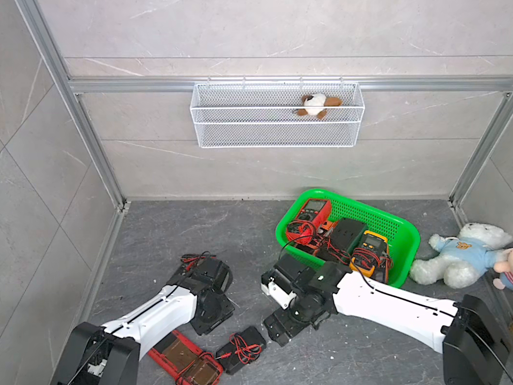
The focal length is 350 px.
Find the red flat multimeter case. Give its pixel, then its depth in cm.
(195, 372), 81.8 cm
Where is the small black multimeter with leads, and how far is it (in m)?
(242, 347), 0.855 m
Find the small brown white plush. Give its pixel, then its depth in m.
(313, 104), 0.884 m
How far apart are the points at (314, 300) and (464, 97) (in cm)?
77.3
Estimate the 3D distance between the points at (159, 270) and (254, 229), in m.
0.317
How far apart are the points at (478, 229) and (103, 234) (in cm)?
117.6
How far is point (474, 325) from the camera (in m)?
0.512
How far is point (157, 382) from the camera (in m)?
0.847
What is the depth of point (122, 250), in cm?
109.6
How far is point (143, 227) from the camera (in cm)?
115.9
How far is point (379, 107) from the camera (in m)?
0.995
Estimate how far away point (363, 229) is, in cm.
103.2
